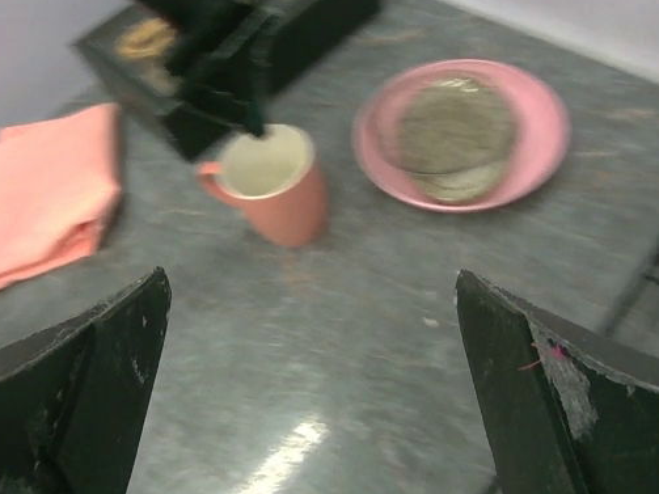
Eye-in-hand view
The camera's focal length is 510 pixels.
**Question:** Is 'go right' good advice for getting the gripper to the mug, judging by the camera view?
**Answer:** No.

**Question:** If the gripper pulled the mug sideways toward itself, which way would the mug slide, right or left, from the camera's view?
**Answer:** Right.

